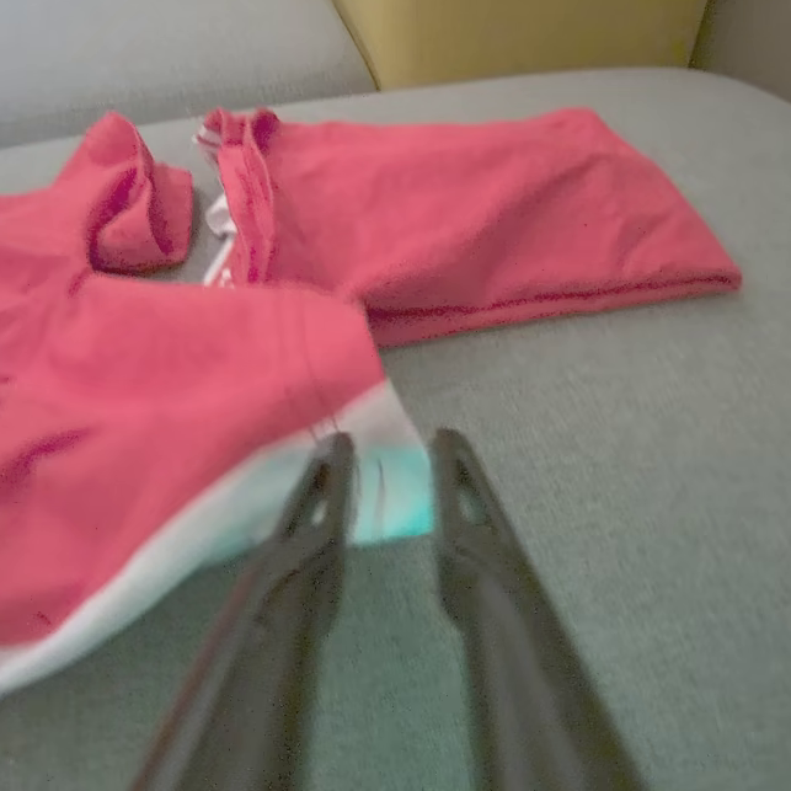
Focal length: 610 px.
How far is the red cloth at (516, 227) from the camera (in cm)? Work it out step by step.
True span: about 19.5 cm
Edge pixels: (238, 227), (707, 227)
Span in the image = 707 - 238 = 469 px
Depth = focal length * true span / span in the image = 610 * 19.5 / 469 = 25.4 cm
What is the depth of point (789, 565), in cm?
18.2
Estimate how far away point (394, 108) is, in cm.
40.9
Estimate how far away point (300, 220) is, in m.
0.229
